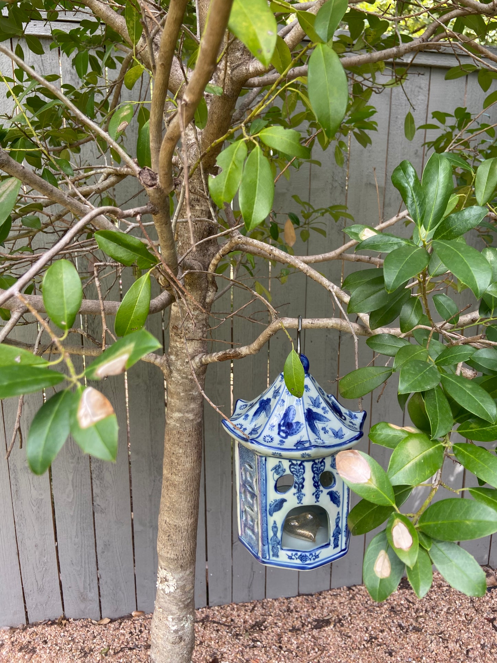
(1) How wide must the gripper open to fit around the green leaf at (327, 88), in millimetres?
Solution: 33 millimetres
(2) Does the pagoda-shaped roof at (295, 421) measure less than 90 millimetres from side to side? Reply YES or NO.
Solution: NO
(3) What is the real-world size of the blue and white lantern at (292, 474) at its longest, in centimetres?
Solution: 28.0 centimetres
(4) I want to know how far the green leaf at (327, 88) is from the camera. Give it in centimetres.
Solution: 59.8 centimetres
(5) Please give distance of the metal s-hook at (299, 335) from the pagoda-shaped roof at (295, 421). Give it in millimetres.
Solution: 106 millimetres
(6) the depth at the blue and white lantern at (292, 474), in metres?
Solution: 0.906 metres
